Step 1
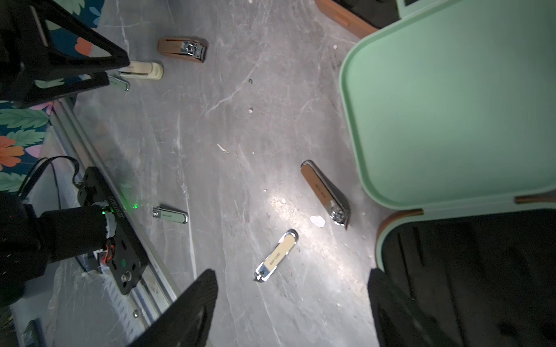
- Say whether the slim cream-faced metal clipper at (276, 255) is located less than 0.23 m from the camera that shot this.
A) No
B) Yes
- B
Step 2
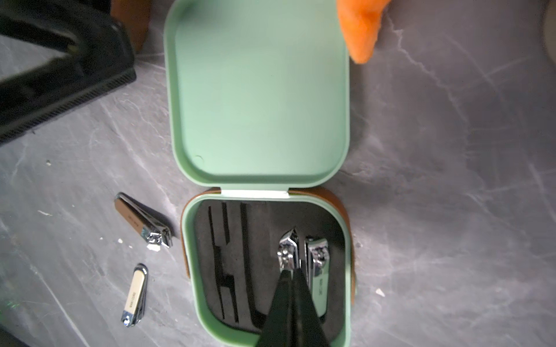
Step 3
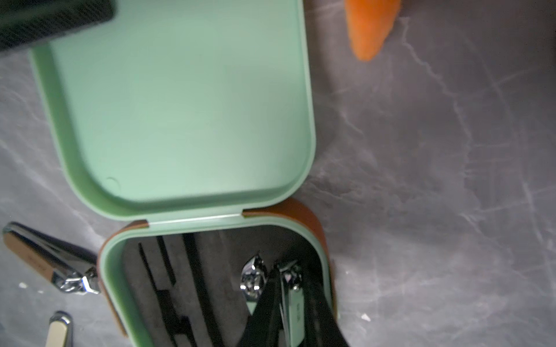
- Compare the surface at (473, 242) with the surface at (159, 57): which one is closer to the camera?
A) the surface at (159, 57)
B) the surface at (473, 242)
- A
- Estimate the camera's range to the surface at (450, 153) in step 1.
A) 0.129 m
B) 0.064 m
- A
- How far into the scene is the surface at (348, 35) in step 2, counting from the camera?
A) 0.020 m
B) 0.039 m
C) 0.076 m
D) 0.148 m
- C
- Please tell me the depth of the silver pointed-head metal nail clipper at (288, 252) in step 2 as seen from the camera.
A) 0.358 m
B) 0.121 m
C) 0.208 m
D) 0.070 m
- B
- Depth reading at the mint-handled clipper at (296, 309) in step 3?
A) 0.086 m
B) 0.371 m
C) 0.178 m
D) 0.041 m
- A
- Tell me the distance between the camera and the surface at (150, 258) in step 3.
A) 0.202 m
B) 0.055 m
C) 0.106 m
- C
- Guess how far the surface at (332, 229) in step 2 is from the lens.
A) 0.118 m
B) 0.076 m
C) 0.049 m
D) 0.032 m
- A
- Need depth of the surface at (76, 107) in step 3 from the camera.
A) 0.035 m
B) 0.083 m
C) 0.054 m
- B
